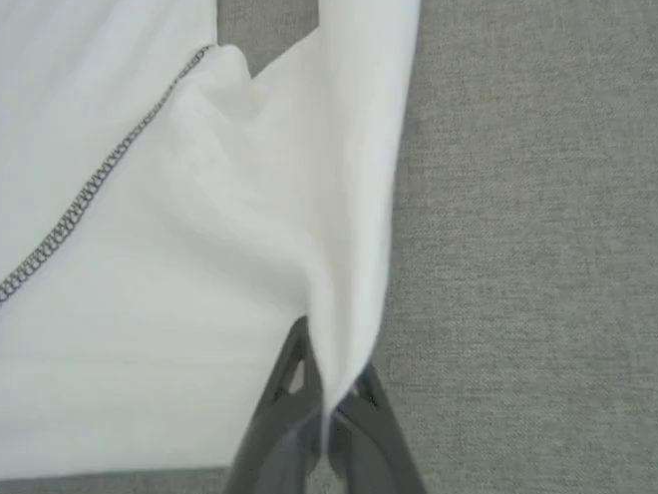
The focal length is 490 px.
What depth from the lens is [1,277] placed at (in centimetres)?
18.9

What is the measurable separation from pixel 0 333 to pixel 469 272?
0.174 metres

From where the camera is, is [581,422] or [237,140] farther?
[237,140]

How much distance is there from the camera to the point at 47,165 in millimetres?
204

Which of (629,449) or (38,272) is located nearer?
(629,449)

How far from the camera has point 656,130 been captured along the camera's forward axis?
0.560ft

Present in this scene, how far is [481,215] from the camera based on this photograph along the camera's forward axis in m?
0.172

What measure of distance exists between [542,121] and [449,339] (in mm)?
85

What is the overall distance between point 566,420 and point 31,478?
0.177 meters

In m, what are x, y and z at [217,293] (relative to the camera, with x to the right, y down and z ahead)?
(-0.038, 0.016, 0.164)

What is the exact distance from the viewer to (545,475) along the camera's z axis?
0.460 feet

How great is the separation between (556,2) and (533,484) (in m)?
0.172

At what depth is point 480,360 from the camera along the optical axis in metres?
0.155

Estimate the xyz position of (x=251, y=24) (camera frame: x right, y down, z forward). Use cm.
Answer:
(-3.3, -9.4, 21.3)

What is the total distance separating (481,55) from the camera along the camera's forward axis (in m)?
0.194

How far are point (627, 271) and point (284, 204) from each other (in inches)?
4.32

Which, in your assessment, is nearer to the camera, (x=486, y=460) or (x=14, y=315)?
(x=486, y=460)

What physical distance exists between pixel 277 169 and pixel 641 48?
0.136 metres

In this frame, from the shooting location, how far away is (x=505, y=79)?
18.8 cm

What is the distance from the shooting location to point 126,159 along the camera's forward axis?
0.194 metres

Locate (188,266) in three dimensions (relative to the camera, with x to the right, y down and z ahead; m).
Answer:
(-0.049, 0.007, 0.170)
